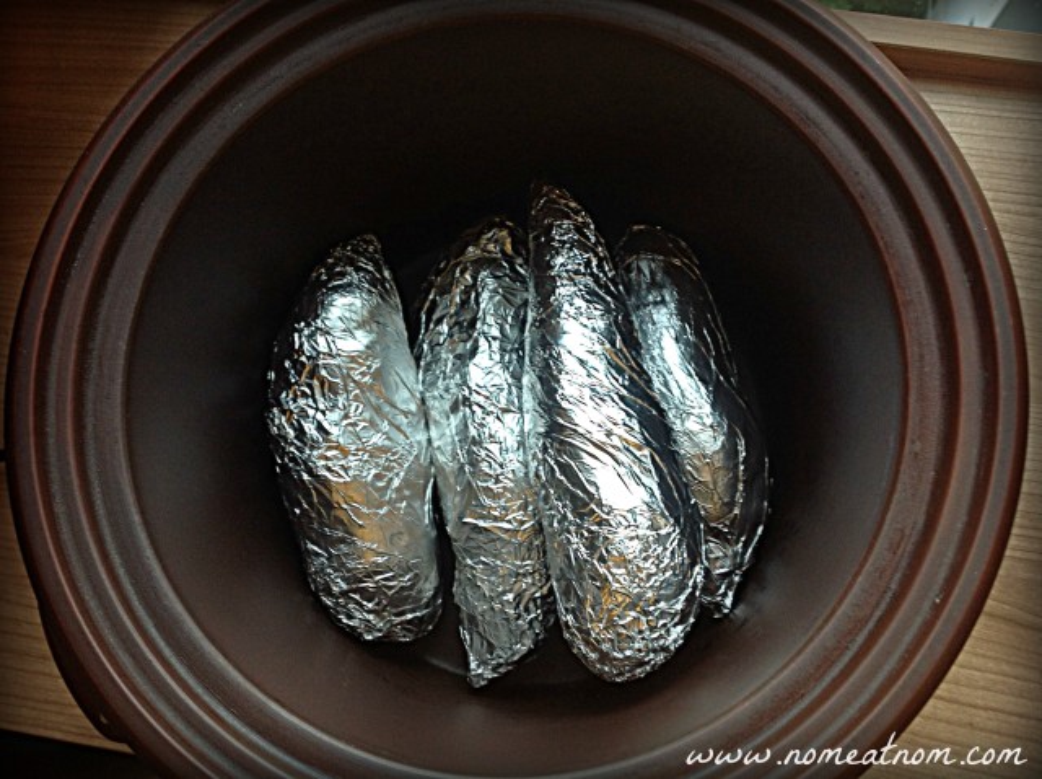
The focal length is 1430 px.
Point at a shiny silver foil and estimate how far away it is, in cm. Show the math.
Position in the image: (603, 455)
Endpoints: (549, 186), (642, 675)
Size in the image = sqrt((642 - 549)^2 + (675 - 186)^2) = 498 px
True size: about 18.5 cm
Depth = focal length * true size / size in the image = 1430 * 18.5 / 498 = 53.1 cm
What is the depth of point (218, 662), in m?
0.48
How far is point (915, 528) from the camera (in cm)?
46.7
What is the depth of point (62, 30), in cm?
61.7
